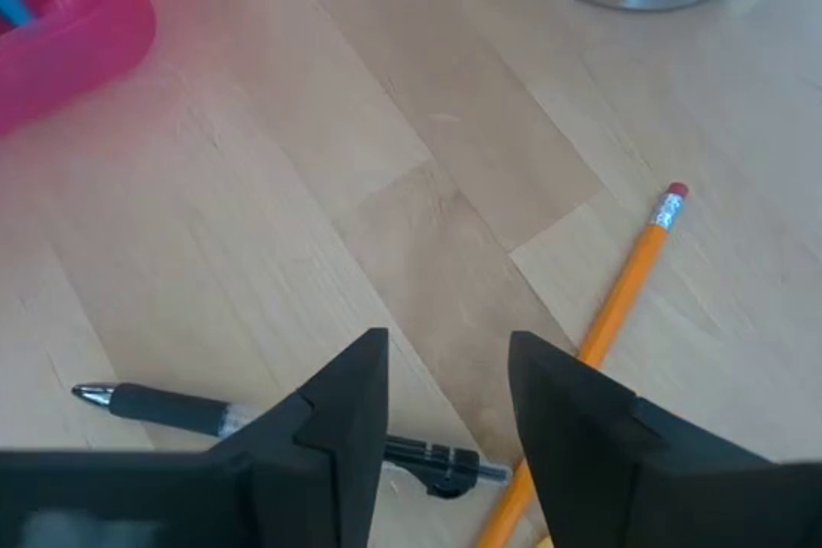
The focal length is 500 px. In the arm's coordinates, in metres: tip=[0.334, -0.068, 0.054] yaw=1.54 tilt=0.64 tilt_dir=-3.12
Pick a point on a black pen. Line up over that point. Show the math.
Black pen: at (449, 469)
Going straight down, the gripper lands at: (439, 377)
Gap right in the picture ~ 0.003 m
Gap up in the picture ~ -0.029 m
Picture right, in the arm's axes = (cos(yaw), sin(yaw)) = (cos(1.54), sin(1.54)) = (0.031, 1.000)
Picture up, in the arm's axes = (-sin(yaw), cos(yaw)) = (-1.000, 0.031)
Move = gap right * picture right + gap up * picture up = 0.003 * (0.031, 1.000) + (-0.029) * (-1.000, 0.031) = (0.029, 0.002) m
Target = tip + move = (0.334, -0.068) + (0.029, 0.002) = (0.363, -0.066) m
Length of the move = sqrt(0.029**2 + 0.002**2) = 0.029 m
Lined up before the move (within 0.02 m)? 0.029 >= 0.02, so no
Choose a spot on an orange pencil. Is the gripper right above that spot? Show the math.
Orange pencil: at (641, 259)
Going straight down, the gripper lands at: (439, 377)
Gap right in the picture ~ 0.072 m
Gap up in the picture ~ 0.041 m
Picture right, in the arm's axes = (cos(yaw), sin(yaw)) = (cos(1.54), sin(1.54)) = (0.031, 1.000)
Picture up, in the arm's axes = (-sin(yaw), cos(yaw)) = (-1.000, 0.031)
Move = gap right * picture right + gap up * picture up = 0.072 * (0.031, 1.000) + 0.041 * (-1.000, 0.031) = (-0.039, 0.073) m
Target = tip + move = (0.334, -0.068) + (-0.039, 0.073) = (0.295, 0.005) m
Length of the move = sqrt((-0.039)**2 + 0.073**2) = 0.083 m
Lined up (within 0.02 m)? 0.083 >= 0.02, so no
